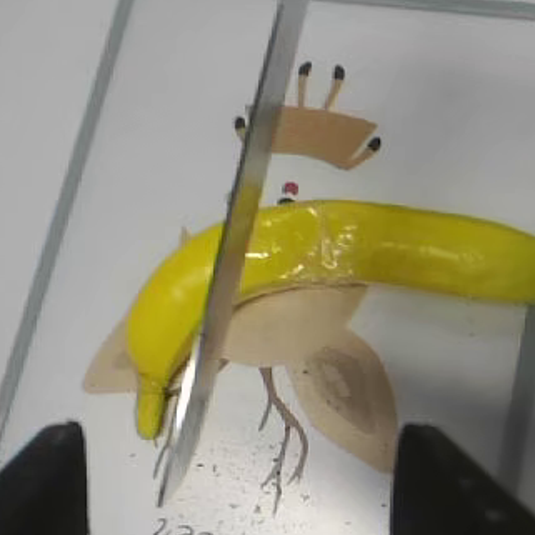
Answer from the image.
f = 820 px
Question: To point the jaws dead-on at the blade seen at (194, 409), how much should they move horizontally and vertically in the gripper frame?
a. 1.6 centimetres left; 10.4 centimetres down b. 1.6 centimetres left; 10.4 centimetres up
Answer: a. 1.6 centimetres left; 10.4 centimetres down

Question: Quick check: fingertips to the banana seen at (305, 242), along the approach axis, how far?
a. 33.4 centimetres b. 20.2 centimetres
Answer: b. 20.2 centimetres

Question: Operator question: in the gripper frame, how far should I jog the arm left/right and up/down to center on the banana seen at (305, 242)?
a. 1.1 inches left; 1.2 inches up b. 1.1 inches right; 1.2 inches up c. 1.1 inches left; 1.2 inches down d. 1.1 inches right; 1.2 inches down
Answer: d. 1.1 inches right; 1.2 inches down

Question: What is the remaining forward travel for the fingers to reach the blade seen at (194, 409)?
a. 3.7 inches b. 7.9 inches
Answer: b. 7.9 inches

